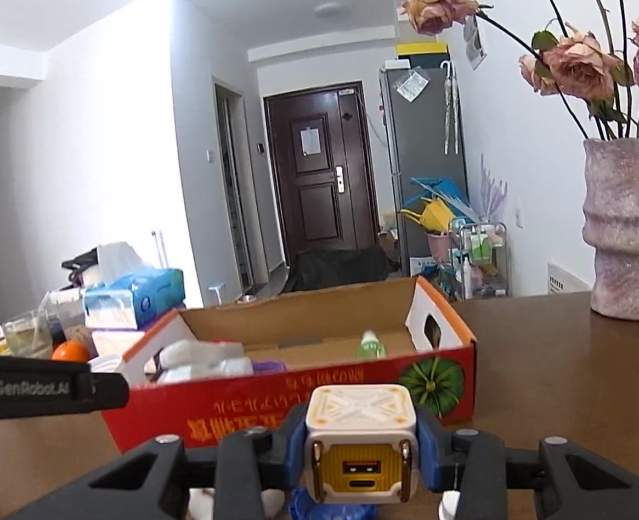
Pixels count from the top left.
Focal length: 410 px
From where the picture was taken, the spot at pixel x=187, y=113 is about 2.882 meters away.
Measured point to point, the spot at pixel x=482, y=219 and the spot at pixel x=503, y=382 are 1.992 meters apart.
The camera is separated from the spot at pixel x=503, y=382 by 0.348 meters.
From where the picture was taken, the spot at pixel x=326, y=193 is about 4.744 meters away.
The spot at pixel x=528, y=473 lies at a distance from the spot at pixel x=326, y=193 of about 4.741 meters.
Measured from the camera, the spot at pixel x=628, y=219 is 0.392 meters away.
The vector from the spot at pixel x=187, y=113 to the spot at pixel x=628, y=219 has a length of 3.042 meters.
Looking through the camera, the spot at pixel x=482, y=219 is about 2.166 meters away.
